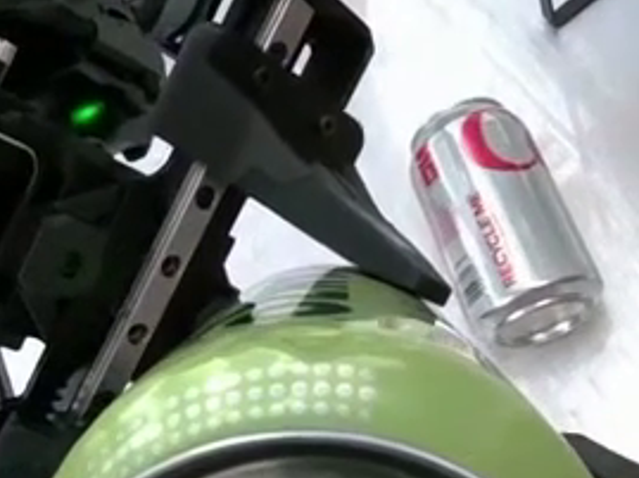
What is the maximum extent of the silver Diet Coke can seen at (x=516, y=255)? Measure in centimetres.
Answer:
12.9
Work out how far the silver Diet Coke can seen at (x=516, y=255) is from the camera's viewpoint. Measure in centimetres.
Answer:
36.1
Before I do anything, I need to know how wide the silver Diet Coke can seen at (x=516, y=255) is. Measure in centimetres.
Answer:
6.3
